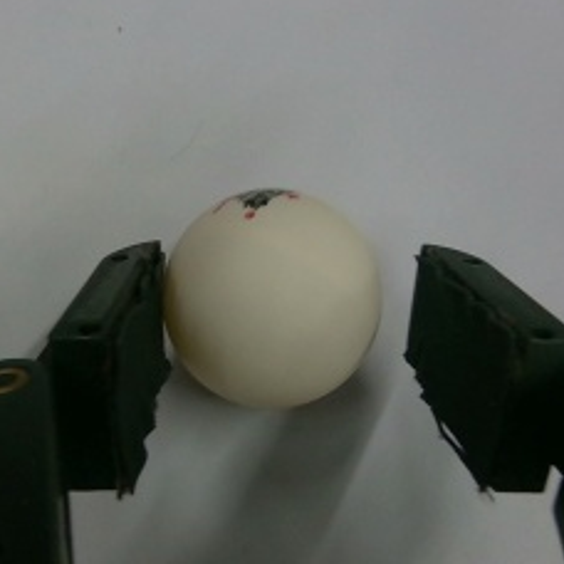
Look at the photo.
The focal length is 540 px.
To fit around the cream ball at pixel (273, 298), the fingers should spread 3.3 centimetres.
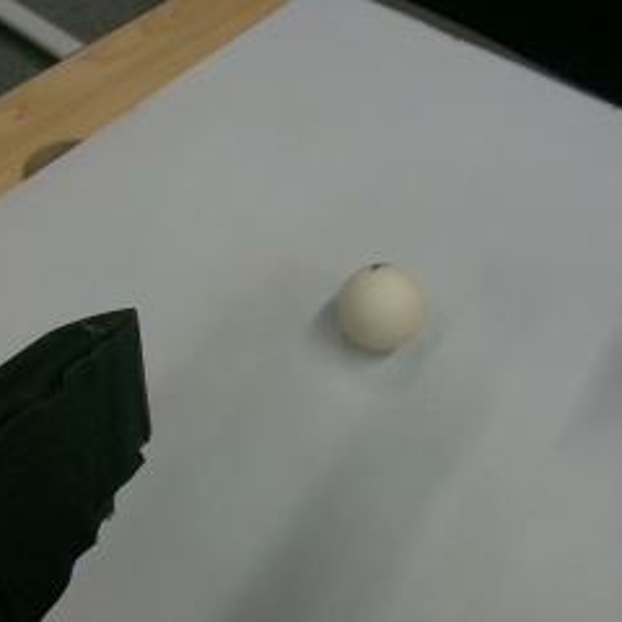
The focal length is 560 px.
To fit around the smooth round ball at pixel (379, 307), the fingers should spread 4.2 centimetres.
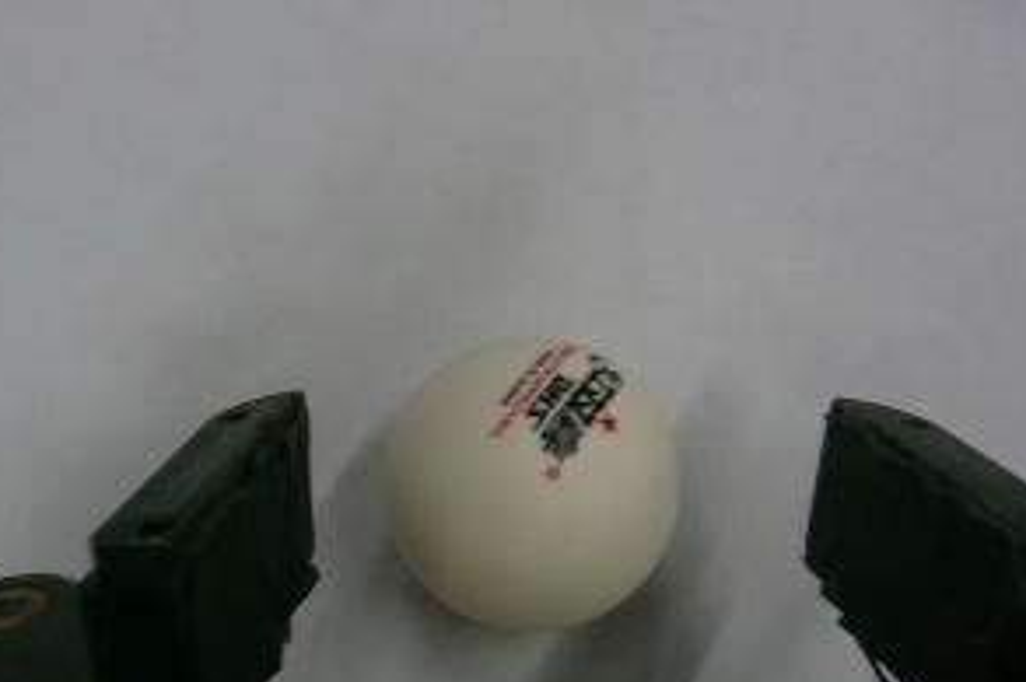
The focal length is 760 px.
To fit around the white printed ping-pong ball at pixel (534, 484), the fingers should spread 3.7 centimetres.
